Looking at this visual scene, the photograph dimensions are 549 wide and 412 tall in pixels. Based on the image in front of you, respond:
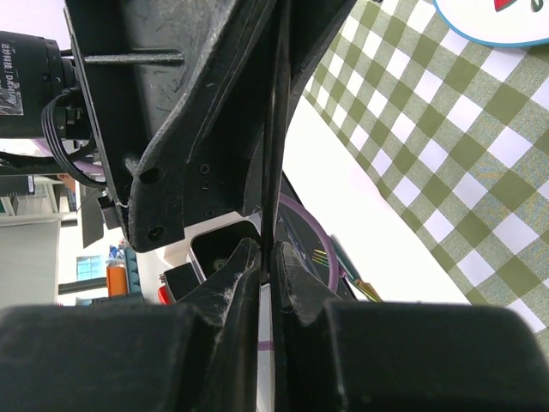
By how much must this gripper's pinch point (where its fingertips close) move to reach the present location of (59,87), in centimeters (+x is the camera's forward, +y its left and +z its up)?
(2.7, 11.0, 7.9)

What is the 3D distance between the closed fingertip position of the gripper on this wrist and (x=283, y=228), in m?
0.478

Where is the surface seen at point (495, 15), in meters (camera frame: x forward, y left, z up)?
(0.255, -0.171, 0.144)

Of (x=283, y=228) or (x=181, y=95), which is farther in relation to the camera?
(x=283, y=228)

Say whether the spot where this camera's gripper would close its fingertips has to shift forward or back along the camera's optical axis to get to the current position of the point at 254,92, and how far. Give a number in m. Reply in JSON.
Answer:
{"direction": "back", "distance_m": 0.032}

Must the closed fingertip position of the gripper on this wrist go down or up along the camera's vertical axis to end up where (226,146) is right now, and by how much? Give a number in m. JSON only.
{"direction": "up", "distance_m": 0.041}

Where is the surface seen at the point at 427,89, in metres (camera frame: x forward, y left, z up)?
(0.326, -0.152, 0.111)

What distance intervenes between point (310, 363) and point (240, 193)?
4.81 inches

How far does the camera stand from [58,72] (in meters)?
0.176

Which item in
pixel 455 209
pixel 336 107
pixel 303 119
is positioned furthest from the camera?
pixel 303 119

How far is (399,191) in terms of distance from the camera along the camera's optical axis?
368 mm

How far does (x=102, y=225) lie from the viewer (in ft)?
4.060

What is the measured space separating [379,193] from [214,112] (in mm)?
331

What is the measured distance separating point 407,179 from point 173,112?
309mm

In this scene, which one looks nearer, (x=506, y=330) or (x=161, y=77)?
(x=506, y=330)

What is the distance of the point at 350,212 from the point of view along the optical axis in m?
0.449

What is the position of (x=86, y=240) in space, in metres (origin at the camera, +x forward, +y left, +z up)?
(1.124, 0.625, -0.126)

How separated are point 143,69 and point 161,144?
0.029m

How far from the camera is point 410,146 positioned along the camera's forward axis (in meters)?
0.350

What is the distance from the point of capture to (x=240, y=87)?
11.6 centimetres

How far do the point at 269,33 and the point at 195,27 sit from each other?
2.8 centimetres

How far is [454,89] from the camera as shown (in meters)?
0.300

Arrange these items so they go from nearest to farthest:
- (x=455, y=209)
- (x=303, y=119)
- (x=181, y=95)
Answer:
1. (x=181, y=95)
2. (x=455, y=209)
3. (x=303, y=119)

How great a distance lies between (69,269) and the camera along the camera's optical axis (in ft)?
9.484

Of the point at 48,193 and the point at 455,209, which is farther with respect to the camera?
the point at 48,193

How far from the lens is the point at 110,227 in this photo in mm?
149

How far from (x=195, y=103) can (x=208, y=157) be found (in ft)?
0.135
